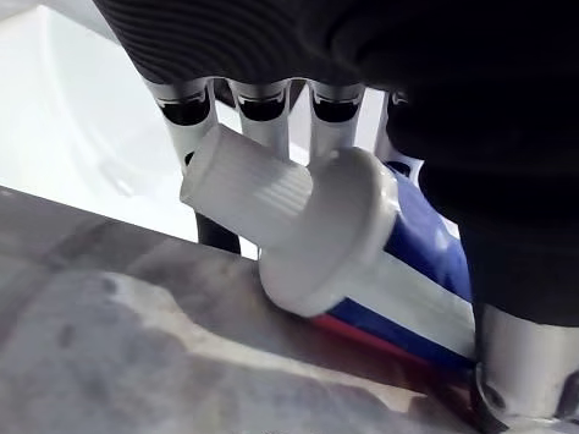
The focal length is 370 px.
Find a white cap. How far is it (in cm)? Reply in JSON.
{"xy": [253, 192], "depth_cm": 7.7}
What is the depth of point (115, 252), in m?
0.078
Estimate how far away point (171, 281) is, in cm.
7.9
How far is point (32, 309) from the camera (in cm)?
6.2
